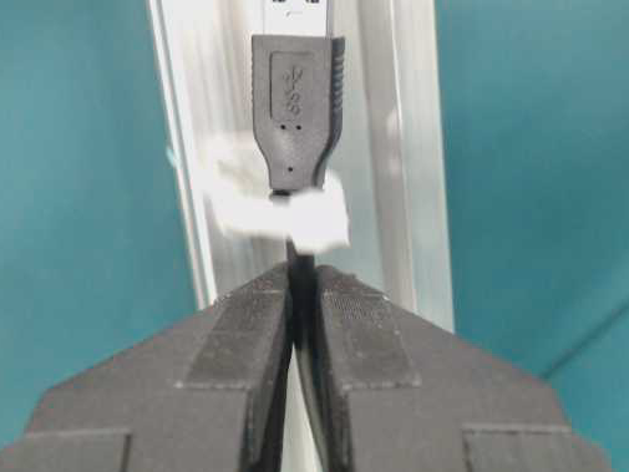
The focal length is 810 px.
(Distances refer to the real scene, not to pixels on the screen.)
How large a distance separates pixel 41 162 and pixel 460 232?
11.4 centimetres

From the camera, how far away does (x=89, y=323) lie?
0.668ft

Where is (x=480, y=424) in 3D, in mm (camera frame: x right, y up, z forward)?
(16, -18, 78)

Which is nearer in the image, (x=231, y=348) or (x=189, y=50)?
(x=231, y=348)

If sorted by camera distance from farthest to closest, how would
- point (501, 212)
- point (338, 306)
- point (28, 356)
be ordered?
point (501, 212), point (28, 356), point (338, 306)

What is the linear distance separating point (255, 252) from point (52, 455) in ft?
0.393

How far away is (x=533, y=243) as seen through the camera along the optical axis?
0.238m

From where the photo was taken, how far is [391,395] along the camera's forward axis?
0.083 m

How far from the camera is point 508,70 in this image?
0.223m

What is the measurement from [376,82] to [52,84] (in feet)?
0.245

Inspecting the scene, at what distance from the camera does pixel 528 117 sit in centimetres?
22.8

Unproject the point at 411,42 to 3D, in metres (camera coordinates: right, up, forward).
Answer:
(0.022, 0.044, 0.186)

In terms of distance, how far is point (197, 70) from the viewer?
0.574ft

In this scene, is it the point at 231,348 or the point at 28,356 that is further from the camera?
the point at 28,356

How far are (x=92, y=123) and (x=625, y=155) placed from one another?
0.500ft

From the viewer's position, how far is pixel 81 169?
0.194 m

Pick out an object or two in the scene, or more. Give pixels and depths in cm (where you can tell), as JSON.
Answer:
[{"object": "white ring", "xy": [288, 216]}, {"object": "silver rail", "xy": [407, 136], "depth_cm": 19.2}]

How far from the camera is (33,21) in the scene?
18.3 centimetres
